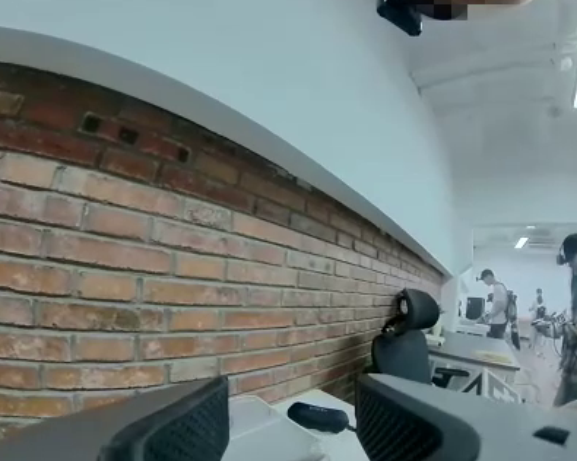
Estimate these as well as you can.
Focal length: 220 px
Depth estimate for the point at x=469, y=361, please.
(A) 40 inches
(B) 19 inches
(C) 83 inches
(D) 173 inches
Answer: (A) 40 inches
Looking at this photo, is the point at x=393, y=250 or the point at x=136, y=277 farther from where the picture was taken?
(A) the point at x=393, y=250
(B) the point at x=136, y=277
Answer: (A) the point at x=393, y=250
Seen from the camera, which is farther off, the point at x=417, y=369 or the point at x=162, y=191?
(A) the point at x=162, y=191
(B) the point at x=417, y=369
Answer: (B) the point at x=417, y=369
